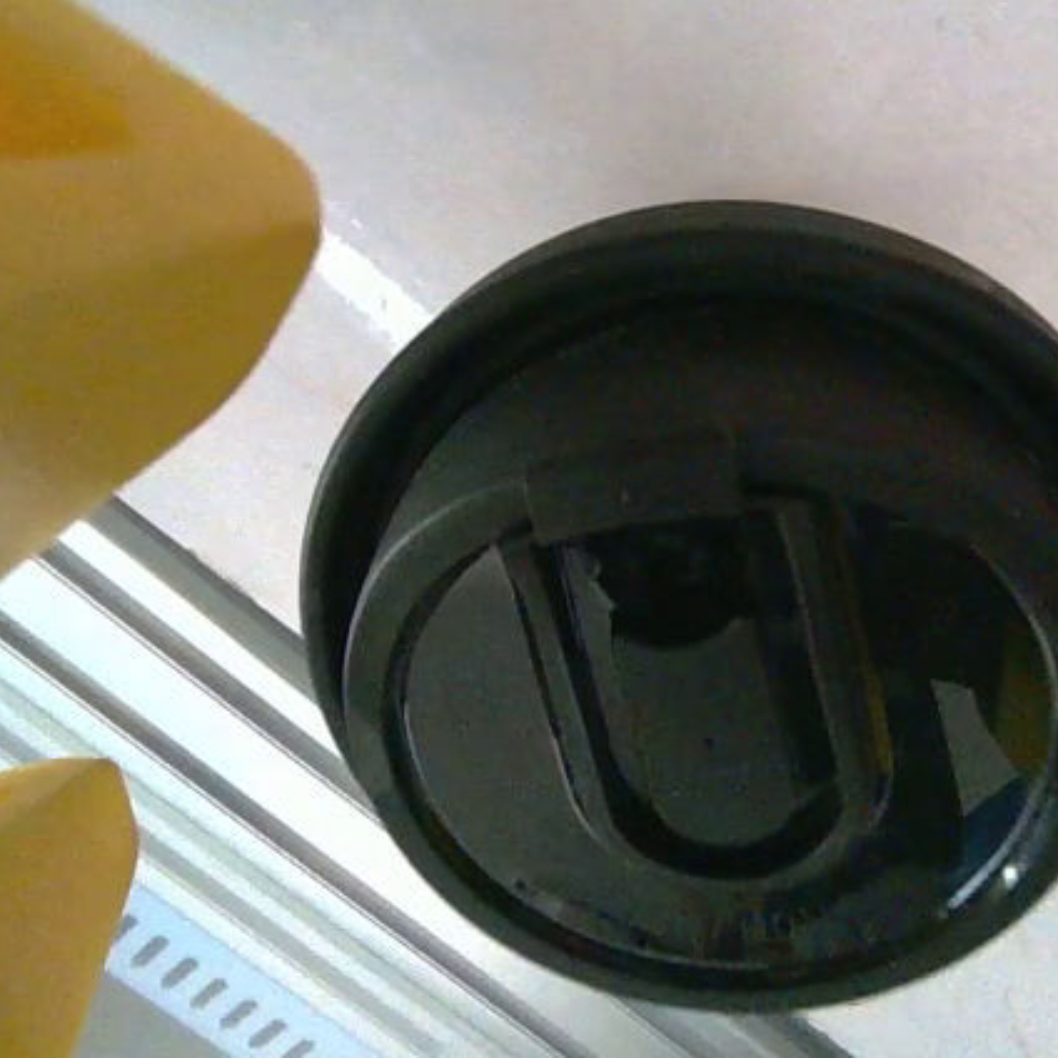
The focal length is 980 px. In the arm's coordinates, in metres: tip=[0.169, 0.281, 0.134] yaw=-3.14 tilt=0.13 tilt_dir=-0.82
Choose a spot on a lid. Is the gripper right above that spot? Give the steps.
Lid: at (734, 610)
Spot straight below the gripper: (618, 809)
Error right in the picture: about 0.010 m
Error up in the picture: about 0.026 m
Picture right, in the arm's axes = (cos(yaw), sin(yaw)) = (cos(-3.14), sin(-3.14)) = (-1.000, -0.002)
Picture up, in the arm's axes = (-sin(yaw), cos(yaw)) = (0.002, -1.000)
Move = error right * picture right + error up * picture up = 0.010 * (-1.000, -0.002) + 0.026 * (0.002, -1.000) = (-0.010, -0.026) m
New position = tip + move = (0.169, 0.281) + (-0.010, -0.026) = (0.159, 0.255) m
Length of the move = sqrt((-0.010)^2 + (-0.026)^2) = 0.028 m
Lined up (within 0.02 m)? 0.028 >= 0.02, so no
